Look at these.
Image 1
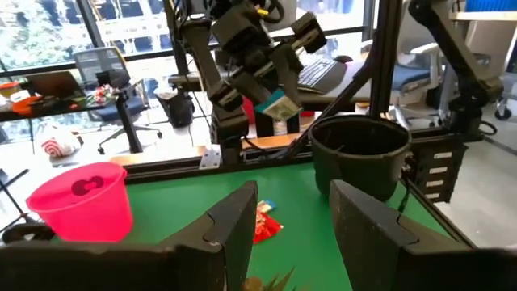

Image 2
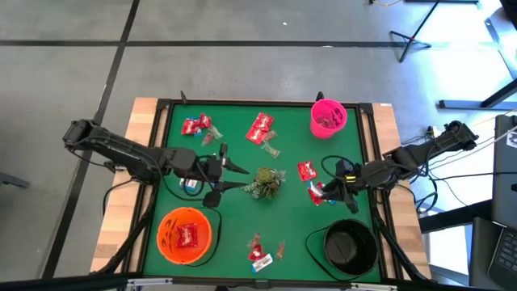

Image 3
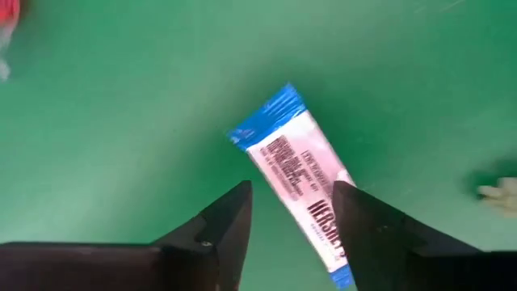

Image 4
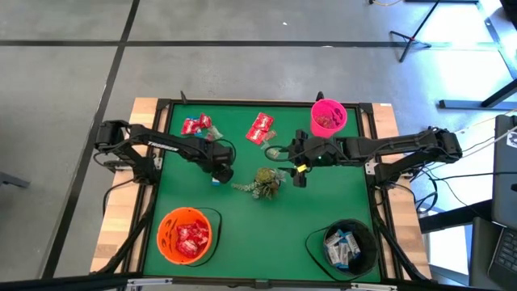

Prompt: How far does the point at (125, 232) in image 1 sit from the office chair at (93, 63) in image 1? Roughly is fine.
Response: Roughly 3.0 m.

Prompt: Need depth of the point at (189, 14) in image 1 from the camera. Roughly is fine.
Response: I'd say 0.6 m.

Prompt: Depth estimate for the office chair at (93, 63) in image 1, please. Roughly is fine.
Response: The office chair at (93, 63) in image 1 sits about 2.9 m away.

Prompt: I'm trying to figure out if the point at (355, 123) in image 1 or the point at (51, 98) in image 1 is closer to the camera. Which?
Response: It looks like the point at (355, 123) in image 1 is nearer.

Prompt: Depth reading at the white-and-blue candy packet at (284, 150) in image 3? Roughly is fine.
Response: It's 0.1 m away.

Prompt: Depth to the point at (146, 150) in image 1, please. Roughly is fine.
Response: Depth: 2.7 m.

